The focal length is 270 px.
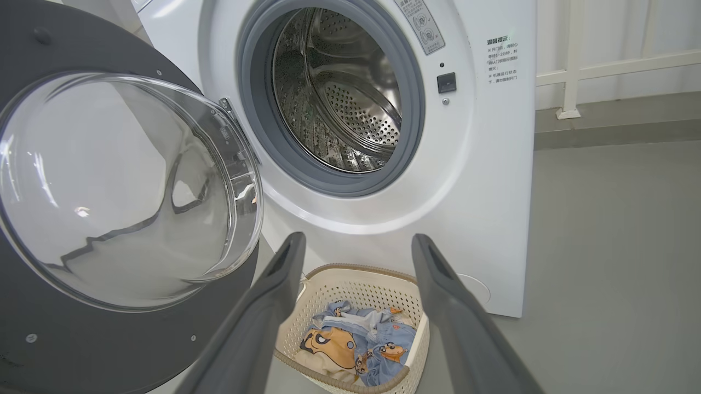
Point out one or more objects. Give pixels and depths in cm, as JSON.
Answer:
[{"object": "basket", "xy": [355, 274], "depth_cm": 59.1}]

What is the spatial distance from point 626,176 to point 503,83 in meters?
0.762

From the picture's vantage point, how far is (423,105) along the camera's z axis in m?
0.362

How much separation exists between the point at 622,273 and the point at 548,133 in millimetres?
573

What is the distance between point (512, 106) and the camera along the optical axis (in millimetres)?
302

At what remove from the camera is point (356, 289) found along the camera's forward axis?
607 mm

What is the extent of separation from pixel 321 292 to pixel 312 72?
572 millimetres

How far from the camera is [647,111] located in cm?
84.2

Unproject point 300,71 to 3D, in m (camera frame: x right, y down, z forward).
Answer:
(-0.128, -0.331, 0.705)

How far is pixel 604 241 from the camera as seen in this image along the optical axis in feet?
1.926

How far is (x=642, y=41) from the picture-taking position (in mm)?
778

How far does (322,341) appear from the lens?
1.667ft

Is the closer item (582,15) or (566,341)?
(566,341)

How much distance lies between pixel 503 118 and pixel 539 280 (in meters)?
0.429

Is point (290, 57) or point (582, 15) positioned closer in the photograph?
point (290, 57)

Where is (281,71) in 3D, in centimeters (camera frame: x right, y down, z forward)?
(-14.3, -26.8, 57.0)

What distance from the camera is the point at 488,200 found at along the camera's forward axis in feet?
1.247

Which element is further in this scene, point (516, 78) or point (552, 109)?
point (552, 109)
